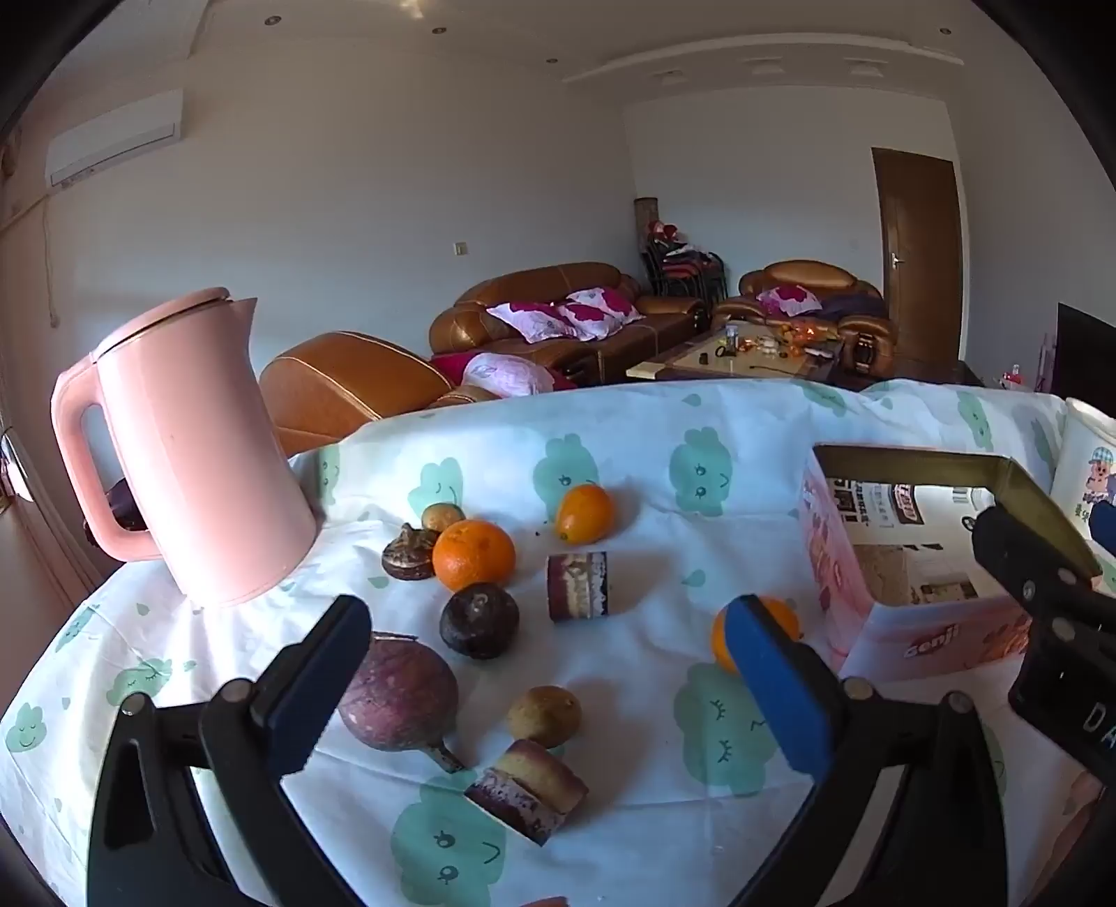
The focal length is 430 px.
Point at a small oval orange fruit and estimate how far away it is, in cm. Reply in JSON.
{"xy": [586, 511], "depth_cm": 25.5}
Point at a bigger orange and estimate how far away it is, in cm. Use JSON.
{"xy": [474, 549], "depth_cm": 22.4}
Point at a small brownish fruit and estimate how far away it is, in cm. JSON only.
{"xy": [544, 716], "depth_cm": 14.2}
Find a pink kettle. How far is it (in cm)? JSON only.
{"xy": [222, 505], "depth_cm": 23.1}
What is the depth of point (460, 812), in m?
0.123
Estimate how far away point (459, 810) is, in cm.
12.4
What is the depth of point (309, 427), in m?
1.240
